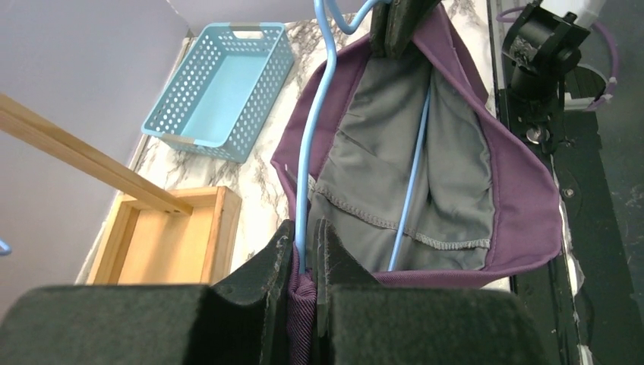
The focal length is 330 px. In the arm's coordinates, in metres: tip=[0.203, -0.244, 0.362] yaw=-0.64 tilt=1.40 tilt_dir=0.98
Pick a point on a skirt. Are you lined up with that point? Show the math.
Skirt: pixel (520, 190)
Where the gripper would land if it went straight down: (392, 323)
Error right in the image ≈ 0.113 m
Error up in the image ≈ 0.039 m
Image right, in the arm's axes = (cos(yaw), sin(yaw)) = (cos(-0.64), sin(-0.64)) = (0.802, -0.597)
Image up, in the arm's axes = (-sin(yaw), cos(yaw)) = (0.597, 0.802)
Move = error right · image right + error up · image up = 0.113 · (0.802, -0.597) + 0.039 · (0.597, 0.802) = (0.114, -0.036) m
Target = tip + move = (0.203, -0.244) + (0.114, -0.036) = (0.317, -0.280) m
Length of the move = √(0.114² + (-0.036)²) = 0.120 m
Lined up (within 0.02 m)? 0.120 ≥ 0.02, so no
